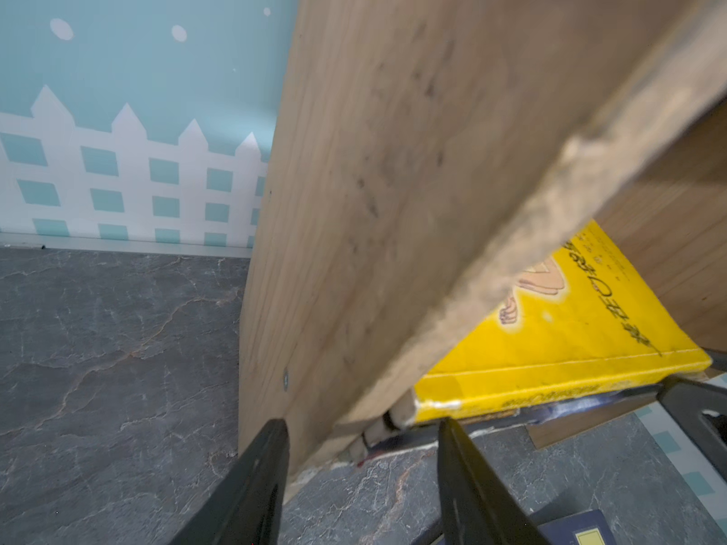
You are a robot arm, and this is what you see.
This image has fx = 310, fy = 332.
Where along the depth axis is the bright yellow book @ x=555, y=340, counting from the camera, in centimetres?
12.6 centimetres.
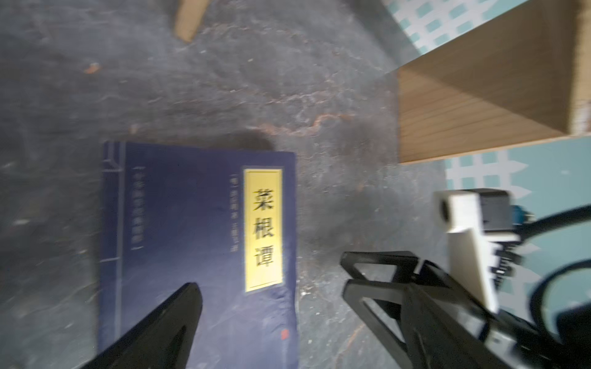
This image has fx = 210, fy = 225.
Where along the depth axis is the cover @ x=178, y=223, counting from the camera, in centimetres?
14.4 centimetres.
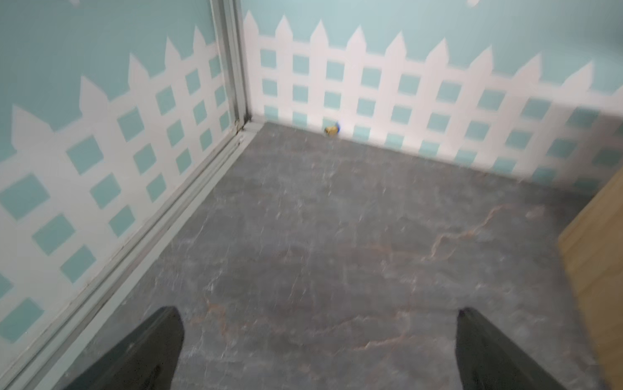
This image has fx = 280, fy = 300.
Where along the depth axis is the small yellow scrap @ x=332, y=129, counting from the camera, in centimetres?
49.9 centimetres.
